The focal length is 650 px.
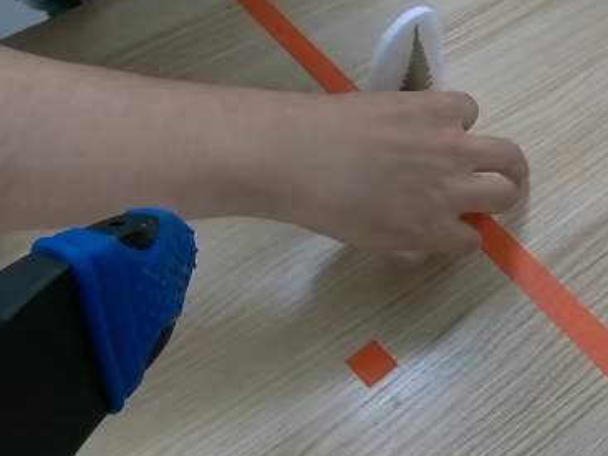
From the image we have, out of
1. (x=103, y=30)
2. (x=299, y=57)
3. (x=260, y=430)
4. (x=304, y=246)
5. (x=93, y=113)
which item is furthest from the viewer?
(x=103, y=30)

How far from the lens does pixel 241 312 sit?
1.210ft

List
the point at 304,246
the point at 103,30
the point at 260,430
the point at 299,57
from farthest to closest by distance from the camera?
the point at 103,30 → the point at 299,57 → the point at 304,246 → the point at 260,430

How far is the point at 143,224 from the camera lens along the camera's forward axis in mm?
108

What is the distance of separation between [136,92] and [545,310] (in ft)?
0.774

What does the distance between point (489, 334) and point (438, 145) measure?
107 mm

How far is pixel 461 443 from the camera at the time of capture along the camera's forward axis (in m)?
0.312

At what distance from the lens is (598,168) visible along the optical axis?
39.2cm

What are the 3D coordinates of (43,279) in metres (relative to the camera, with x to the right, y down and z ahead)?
(-0.033, 0.007, 0.088)

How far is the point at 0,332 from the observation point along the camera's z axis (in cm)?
7.9

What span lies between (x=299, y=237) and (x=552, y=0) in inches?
11.22

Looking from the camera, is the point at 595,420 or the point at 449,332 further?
the point at 449,332

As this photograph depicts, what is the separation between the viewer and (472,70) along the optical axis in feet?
1.489

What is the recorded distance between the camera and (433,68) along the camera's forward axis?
1.204ft

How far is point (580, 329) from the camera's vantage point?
1.100 feet

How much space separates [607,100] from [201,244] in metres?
0.285

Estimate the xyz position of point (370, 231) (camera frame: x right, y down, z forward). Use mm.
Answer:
(32, 2, 311)

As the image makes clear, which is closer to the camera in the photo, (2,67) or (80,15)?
(2,67)

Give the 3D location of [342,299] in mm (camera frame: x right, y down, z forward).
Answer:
(22, 40, 365)

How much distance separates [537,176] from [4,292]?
14.24 inches

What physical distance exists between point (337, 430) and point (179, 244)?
235 mm

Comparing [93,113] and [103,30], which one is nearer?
[93,113]

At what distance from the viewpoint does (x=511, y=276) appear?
358 mm
